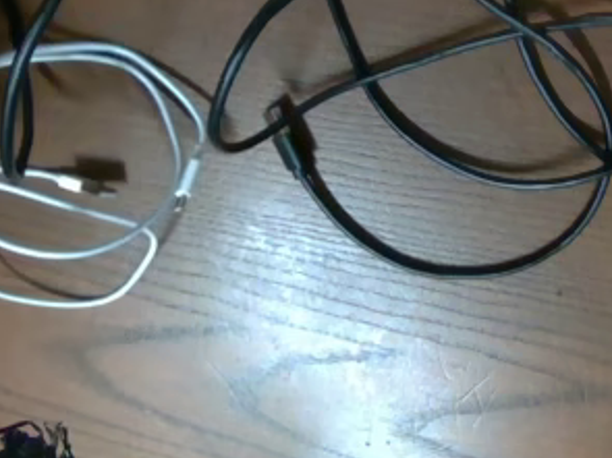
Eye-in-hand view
**Tell me the distance from the viewpoint to the spot at pixel (254, 390). Measure in meters. Return JSON.**
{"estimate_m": 0.376}

**Tell me the distance from the viewpoint to the spot at pixel (150, 253). Measure in meters. Return JSON.**
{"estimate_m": 0.360}

**Tell me the distance from the viewpoint to the spot at pixel (279, 253). Measure in meters. Return JSON.**
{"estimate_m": 0.345}

